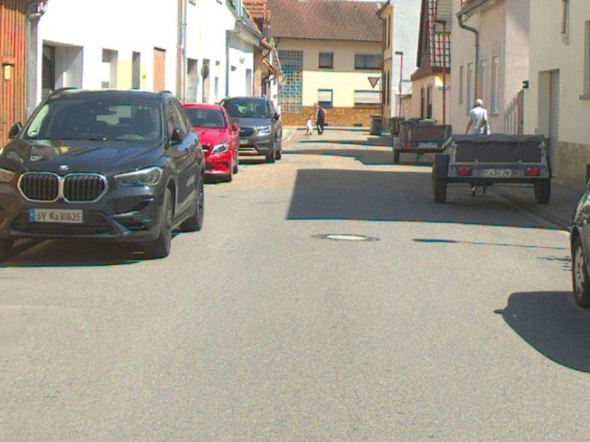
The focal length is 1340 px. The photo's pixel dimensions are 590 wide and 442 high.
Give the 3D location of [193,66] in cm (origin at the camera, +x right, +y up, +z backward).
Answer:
(-307, 445, -4028)

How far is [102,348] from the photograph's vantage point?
8.47 meters

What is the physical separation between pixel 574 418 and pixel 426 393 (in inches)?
32.7

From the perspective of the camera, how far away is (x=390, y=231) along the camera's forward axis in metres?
16.1

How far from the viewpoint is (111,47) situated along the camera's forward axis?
2669 cm

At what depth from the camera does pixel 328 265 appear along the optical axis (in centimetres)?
1258

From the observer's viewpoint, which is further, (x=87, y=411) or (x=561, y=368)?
(x=561, y=368)

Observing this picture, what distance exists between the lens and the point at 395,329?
30.0 ft

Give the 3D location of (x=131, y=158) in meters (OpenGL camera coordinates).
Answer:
(-1.56, 0.58, -12.94)

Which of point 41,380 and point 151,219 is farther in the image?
point 151,219

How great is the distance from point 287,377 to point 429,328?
177 cm

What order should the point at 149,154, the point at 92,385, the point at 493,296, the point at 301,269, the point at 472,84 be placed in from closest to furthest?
the point at 92,385, the point at 493,296, the point at 301,269, the point at 149,154, the point at 472,84

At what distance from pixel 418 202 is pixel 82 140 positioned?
791 centimetres

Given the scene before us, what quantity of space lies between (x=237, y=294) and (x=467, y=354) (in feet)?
9.86

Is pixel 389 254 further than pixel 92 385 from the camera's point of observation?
Yes

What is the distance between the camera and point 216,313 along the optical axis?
9.88m

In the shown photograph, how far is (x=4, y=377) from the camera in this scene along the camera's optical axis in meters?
7.69

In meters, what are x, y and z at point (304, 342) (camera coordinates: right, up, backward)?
(0.06, -0.74, -8.62)

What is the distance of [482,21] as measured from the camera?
37595 millimetres

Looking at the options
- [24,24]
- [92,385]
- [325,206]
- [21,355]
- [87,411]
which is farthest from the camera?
[24,24]

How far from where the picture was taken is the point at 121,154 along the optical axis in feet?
43.3

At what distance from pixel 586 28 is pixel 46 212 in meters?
13.4

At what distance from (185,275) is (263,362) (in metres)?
3.99
